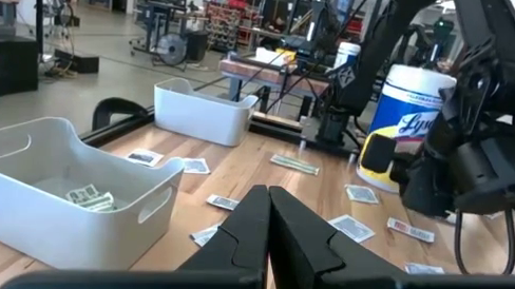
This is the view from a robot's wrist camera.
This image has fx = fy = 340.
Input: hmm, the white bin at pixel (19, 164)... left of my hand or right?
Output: left
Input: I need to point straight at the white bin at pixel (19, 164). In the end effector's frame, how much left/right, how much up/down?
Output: left by 0.26 m, down by 0.09 m
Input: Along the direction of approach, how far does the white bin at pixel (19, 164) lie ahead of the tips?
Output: 0.26 m
